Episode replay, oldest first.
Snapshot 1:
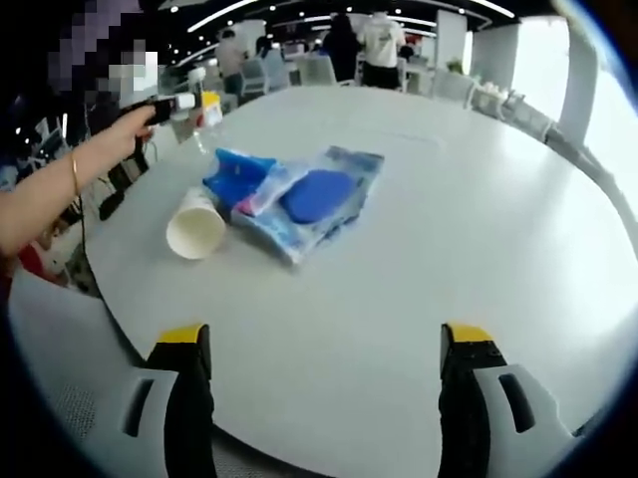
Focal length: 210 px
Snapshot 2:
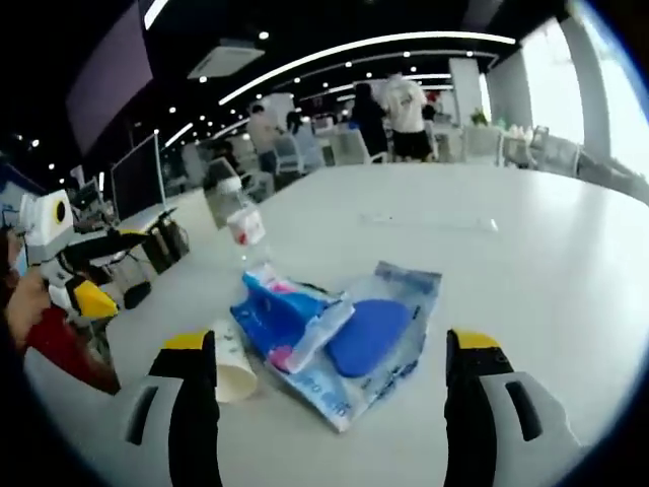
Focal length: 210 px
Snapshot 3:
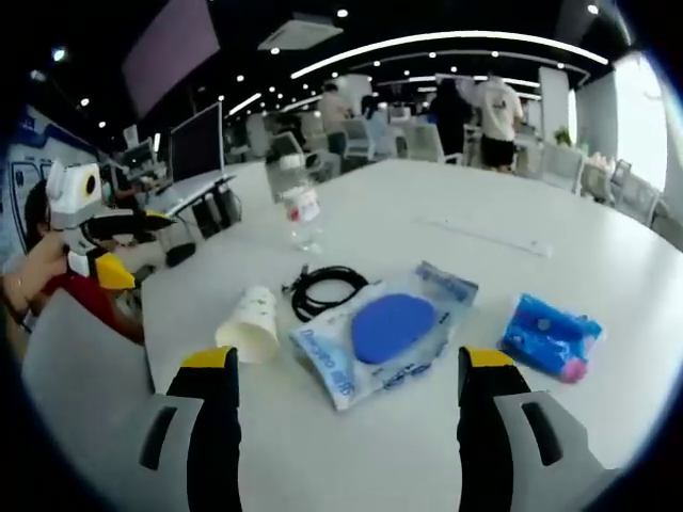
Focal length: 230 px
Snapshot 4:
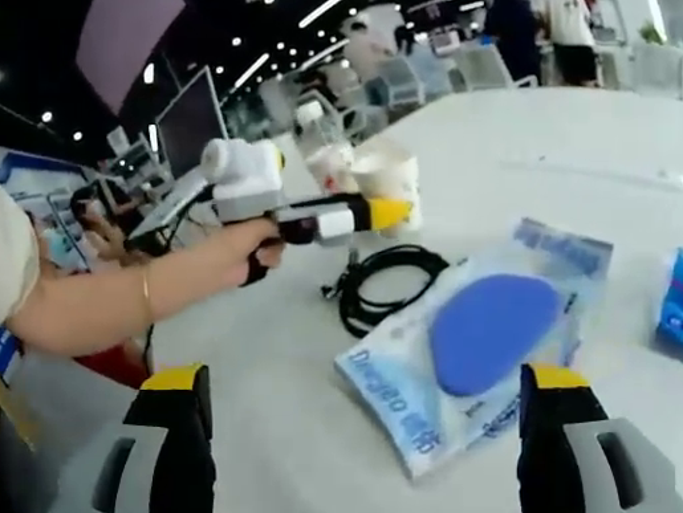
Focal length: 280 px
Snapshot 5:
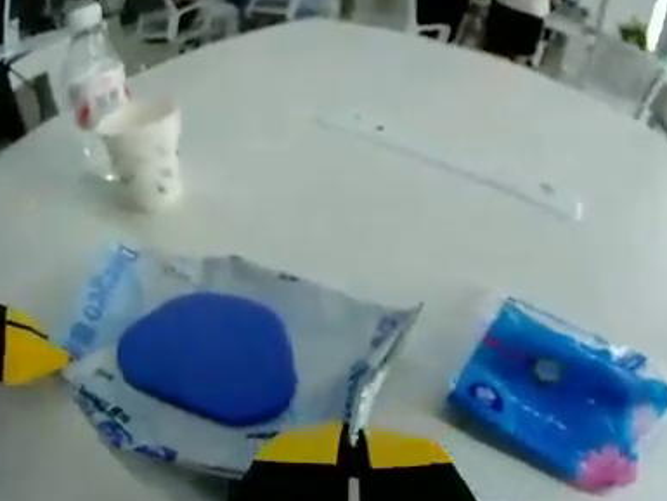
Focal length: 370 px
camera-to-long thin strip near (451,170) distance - 34.2 cm
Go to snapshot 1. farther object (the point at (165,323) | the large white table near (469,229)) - the large white table near (469,229)
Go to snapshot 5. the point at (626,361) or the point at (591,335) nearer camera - the point at (626,361)
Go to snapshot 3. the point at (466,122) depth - 193.3 cm
